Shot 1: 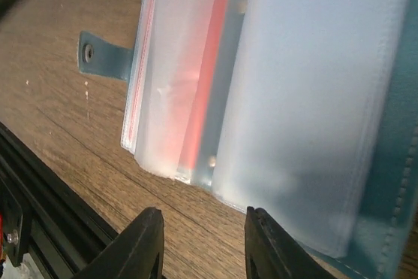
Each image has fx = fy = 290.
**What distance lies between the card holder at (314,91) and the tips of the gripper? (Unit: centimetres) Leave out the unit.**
5.7

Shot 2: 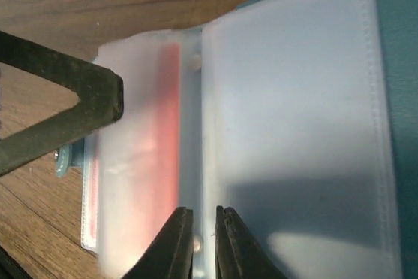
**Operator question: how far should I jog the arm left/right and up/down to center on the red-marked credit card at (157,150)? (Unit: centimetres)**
left: 1.8, up: 1.3

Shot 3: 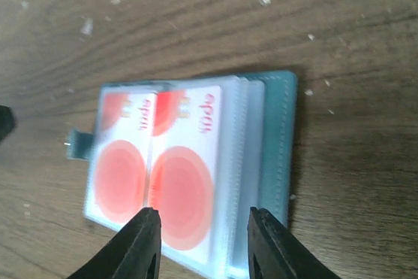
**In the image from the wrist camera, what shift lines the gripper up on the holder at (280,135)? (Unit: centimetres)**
right: 3.4, up: 0.9

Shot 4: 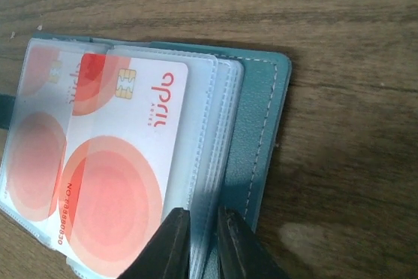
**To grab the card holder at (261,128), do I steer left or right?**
right

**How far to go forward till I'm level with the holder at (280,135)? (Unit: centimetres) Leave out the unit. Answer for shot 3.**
4.6

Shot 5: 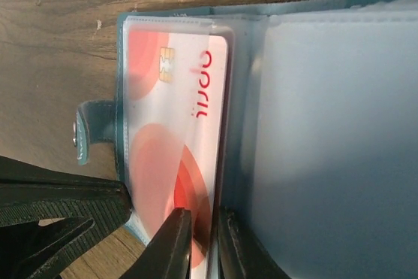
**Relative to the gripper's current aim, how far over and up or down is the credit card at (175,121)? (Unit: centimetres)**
left: 1.0, up: 2.9

